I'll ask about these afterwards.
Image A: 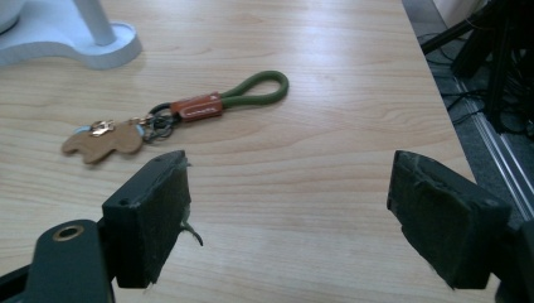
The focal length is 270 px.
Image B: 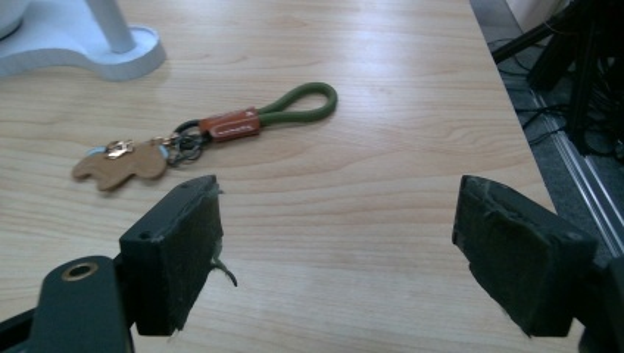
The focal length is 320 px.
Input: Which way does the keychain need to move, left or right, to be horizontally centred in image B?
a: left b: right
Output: b
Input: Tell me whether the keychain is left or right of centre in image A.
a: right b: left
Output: b
